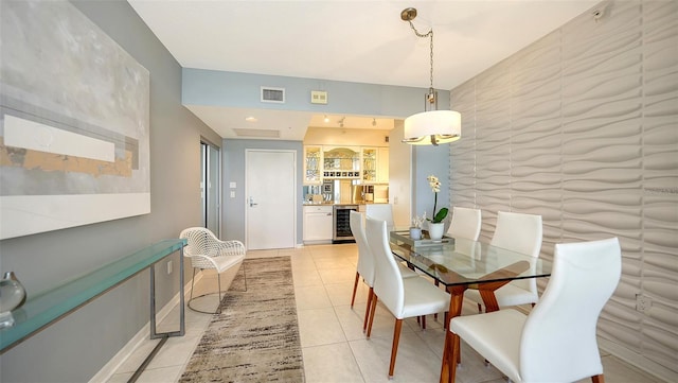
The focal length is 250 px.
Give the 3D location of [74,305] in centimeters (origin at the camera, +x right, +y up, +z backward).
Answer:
(-108, -46, -102)

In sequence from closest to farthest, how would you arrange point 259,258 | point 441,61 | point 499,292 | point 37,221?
point 37,221 → point 499,292 → point 441,61 → point 259,258

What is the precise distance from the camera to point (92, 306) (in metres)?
1.49

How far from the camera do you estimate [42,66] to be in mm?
1138

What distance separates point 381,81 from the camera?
325 centimetres

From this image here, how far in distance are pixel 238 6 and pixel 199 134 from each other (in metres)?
1.95

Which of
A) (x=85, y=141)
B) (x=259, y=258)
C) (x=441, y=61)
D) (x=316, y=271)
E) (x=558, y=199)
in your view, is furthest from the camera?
(x=259, y=258)

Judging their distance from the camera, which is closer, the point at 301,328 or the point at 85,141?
the point at 85,141

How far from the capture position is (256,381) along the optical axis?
1.56 m

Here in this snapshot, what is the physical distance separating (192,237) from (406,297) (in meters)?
2.31

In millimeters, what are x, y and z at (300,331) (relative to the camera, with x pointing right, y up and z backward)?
(-328, -1185, -2105)

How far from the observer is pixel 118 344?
170 cm

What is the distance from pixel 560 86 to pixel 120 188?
140 inches

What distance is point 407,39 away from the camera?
2332 mm

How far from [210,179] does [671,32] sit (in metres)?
5.08

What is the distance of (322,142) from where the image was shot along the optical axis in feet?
18.2

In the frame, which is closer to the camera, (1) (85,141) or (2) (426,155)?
(1) (85,141)

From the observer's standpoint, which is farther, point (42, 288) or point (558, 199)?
point (558, 199)

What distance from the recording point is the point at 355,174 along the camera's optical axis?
227 inches

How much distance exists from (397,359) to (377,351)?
0.50 feet

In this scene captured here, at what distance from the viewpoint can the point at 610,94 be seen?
6.05 ft

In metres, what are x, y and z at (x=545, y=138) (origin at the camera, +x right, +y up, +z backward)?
(1.92, 0.49, -2.32)

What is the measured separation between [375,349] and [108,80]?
8.43ft
